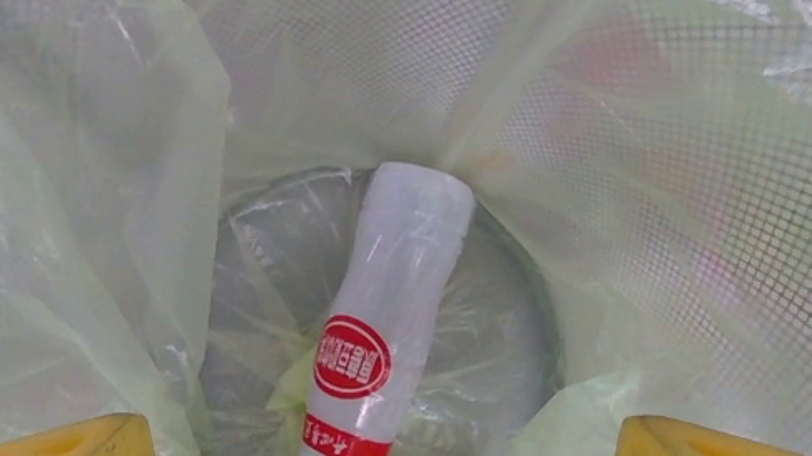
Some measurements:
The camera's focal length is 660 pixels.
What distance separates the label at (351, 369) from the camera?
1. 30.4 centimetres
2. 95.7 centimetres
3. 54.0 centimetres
1
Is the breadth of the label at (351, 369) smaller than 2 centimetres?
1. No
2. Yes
1
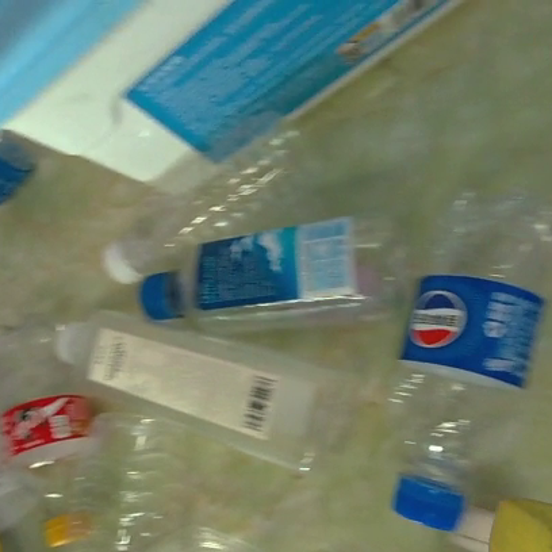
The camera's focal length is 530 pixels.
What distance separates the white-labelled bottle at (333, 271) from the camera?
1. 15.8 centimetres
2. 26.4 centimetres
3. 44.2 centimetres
2
